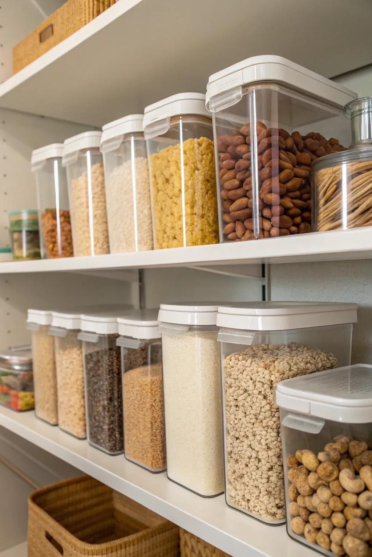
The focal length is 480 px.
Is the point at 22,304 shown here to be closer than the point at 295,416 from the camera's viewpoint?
No

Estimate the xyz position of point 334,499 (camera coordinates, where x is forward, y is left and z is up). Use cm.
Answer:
(55, -17, -25)

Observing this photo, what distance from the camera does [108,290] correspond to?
156cm

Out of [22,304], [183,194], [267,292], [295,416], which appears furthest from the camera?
[22,304]

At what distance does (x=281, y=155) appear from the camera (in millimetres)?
645

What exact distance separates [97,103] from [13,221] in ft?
1.24

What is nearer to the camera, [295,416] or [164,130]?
[295,416]

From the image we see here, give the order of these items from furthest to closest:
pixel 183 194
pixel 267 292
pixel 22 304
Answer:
pixel 22 304
pixel 267 292
pixel 183 194

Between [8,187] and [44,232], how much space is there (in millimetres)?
288

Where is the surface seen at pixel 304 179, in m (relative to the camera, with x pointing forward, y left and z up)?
(0.67, -0.17, 0.14)

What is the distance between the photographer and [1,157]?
1.32 meters

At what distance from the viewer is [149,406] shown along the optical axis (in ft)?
2.89

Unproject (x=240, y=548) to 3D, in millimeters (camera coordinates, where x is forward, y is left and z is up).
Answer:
(632, -72, -356)

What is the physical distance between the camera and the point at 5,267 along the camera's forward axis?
3.93 ft

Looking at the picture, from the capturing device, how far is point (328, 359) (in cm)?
74

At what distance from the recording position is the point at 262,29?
0.83 metres

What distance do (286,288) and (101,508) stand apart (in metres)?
0.75

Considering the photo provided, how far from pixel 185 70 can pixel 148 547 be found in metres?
0.98

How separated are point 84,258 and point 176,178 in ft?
0.97

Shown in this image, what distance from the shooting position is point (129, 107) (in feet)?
4.22

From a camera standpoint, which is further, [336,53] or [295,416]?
[336,53]

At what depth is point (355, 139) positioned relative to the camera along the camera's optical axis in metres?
0.67

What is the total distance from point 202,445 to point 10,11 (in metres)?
1.28
